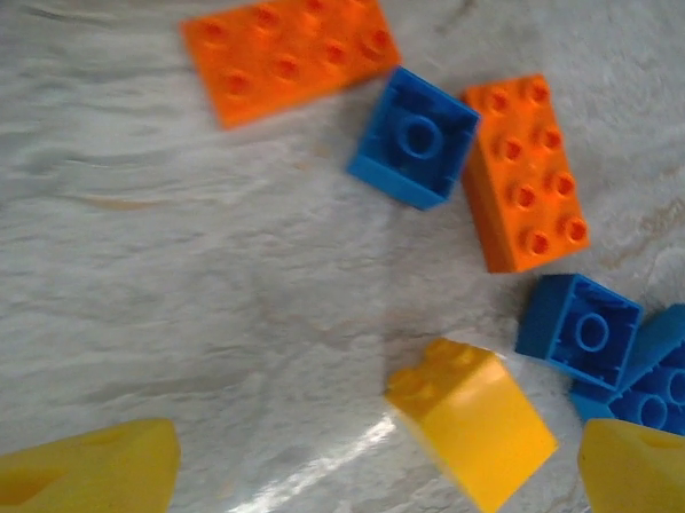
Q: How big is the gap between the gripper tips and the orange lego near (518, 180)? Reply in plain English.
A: Around 0.100 m, I'd say.
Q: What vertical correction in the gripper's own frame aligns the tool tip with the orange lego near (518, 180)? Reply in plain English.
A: For the arm to point straight at the orange lego near (518, 180), its up/down shift in the gripper's frame is 0.036 m up.
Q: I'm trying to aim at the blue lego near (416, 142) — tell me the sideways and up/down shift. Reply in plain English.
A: Needs 0.012 m to the right and 0.048 m up to point at the blue lego near (416, 142).
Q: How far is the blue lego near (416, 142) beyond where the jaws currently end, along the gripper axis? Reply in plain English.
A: Roughly 0.078 m.
